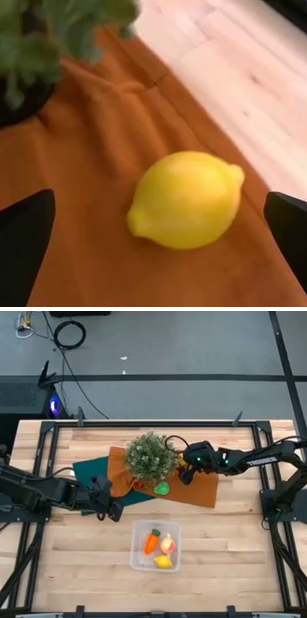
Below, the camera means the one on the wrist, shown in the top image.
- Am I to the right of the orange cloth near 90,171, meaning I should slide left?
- Yes.
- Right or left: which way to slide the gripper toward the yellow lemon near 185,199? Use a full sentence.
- To bring the tool in line with the yellow lemon near 185,199, nudge it right.
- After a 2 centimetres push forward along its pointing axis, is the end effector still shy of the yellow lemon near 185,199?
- No.
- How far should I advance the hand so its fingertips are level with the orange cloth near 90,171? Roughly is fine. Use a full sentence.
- Along the gripper's pointing direction, the orange cloth near 90,171 lies ahead of the fingertips by 4 centimetres.
